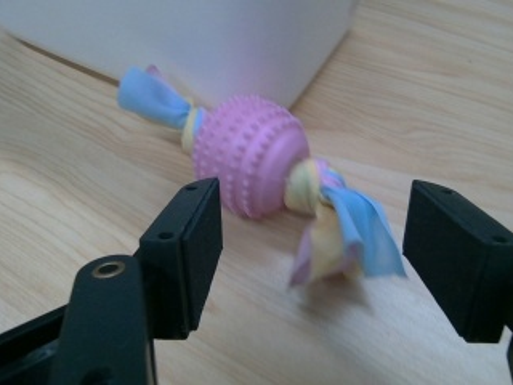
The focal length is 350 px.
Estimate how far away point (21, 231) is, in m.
0.178
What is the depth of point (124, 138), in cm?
21.4
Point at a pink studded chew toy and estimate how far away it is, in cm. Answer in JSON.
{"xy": [244, 140], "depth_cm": 14.4}
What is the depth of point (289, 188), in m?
0.160
